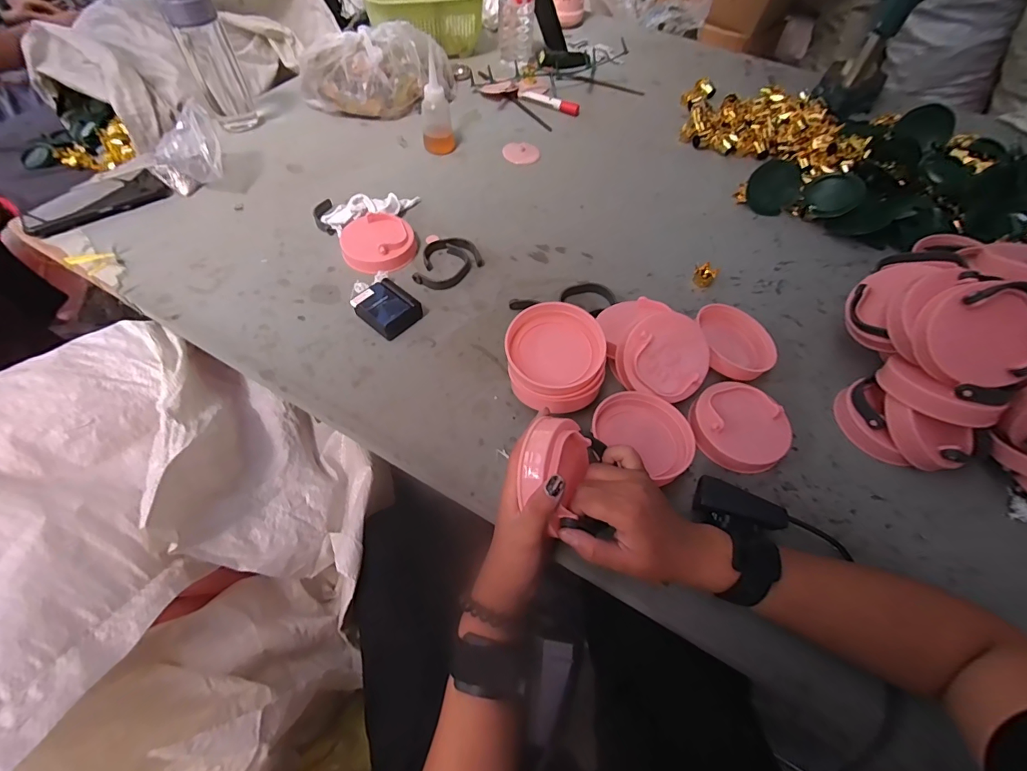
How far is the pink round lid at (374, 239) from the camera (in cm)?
57.6
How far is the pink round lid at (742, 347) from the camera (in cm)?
49.8
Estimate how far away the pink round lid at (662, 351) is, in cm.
45.6
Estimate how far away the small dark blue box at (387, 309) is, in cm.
51.4
